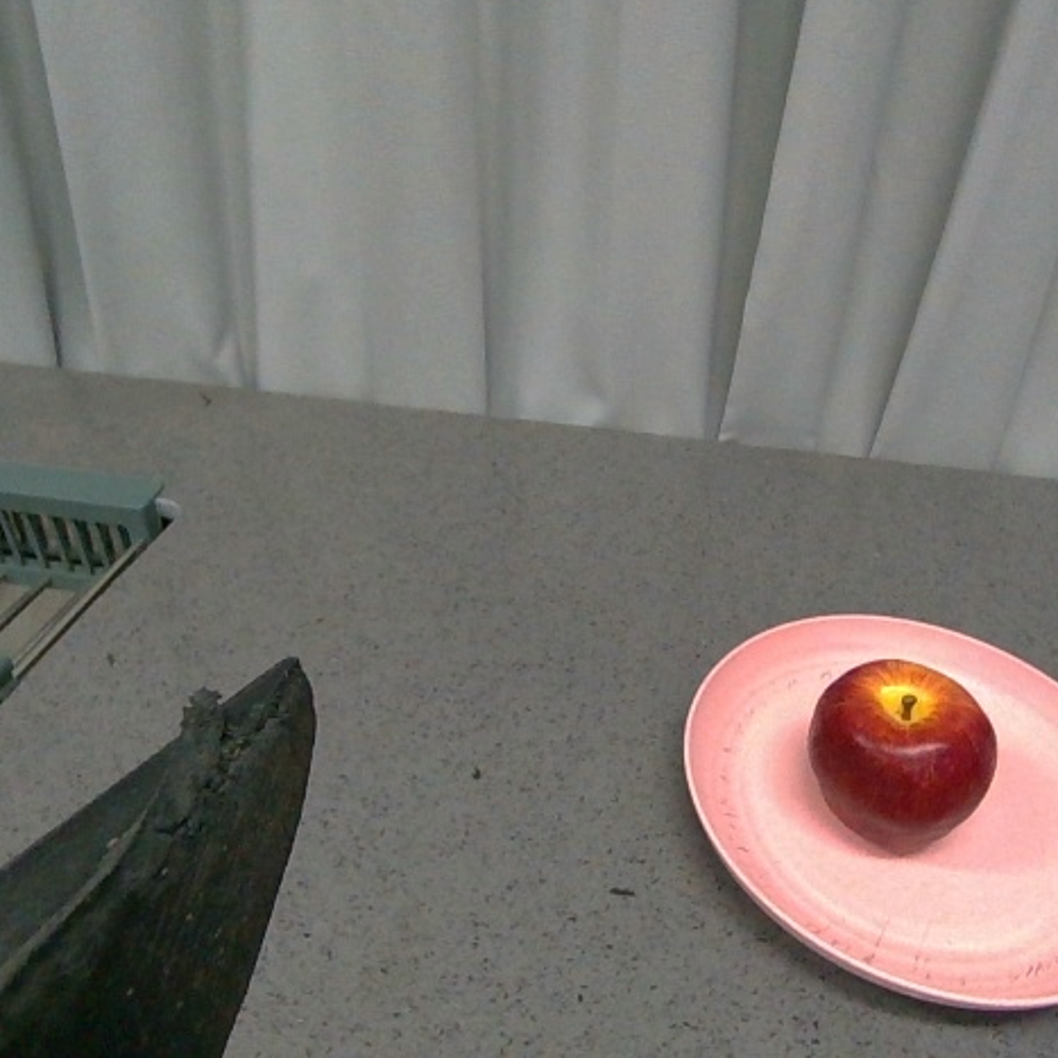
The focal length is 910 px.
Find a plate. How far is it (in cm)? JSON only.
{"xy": [991, 920], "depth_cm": 39.5}
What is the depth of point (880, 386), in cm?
72.5
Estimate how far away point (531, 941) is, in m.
0.380
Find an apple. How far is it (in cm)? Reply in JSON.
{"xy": [900, 739], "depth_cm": 38.8}
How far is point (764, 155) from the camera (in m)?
0.653
